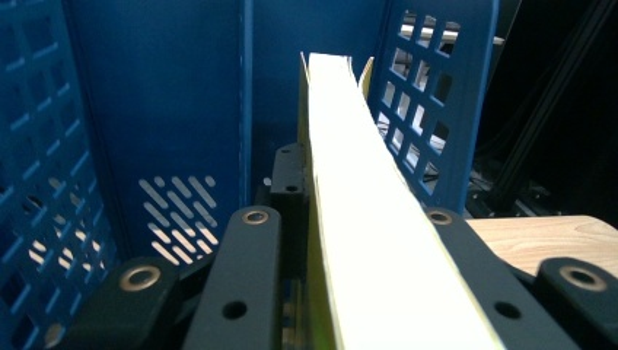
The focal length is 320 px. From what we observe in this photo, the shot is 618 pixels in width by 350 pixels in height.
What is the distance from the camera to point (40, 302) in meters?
0.13

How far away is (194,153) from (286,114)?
64mm

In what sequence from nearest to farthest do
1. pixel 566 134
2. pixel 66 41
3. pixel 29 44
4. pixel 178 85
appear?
pixel 29 44, pixel 66 41, pixel 178 85, pixel 566 134

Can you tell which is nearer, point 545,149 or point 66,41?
point 66,41

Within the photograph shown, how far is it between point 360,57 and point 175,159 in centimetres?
13.2

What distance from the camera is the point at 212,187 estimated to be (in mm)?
219

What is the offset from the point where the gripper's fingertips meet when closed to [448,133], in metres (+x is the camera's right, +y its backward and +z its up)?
(0.048, -0.018, 0.019)

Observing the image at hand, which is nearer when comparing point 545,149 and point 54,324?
point 54,324

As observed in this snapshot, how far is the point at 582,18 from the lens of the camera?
115.4 cm

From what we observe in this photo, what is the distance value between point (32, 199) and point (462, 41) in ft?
0.59

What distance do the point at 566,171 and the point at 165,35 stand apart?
162.0 centimetres

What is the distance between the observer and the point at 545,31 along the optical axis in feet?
4.16

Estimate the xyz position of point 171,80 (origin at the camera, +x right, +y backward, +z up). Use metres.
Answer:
(-0.076, -0.175, 0.052)

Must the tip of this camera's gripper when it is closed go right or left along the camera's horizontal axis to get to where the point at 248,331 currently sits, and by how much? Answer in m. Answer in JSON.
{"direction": "left", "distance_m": 0.019}

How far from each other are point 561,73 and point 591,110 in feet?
0.58

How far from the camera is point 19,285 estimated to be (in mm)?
121

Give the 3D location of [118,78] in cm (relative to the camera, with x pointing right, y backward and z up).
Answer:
(-10.2, -16.8, 5.2)

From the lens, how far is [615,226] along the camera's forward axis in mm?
1179

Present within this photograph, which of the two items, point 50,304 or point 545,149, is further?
point 545,149

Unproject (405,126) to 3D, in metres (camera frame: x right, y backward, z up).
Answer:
(0.050, -0.163, 0.025)

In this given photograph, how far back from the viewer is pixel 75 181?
0.15m

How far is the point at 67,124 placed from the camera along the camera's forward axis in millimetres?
149

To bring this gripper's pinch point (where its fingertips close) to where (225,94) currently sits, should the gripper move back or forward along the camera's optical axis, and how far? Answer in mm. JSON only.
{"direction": "forward", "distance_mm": 73}

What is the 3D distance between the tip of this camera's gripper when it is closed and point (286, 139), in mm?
106

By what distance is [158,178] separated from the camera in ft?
0.68

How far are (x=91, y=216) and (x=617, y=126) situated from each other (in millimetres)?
1573

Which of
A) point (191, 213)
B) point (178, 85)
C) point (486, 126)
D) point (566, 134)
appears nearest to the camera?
point (178, 85)
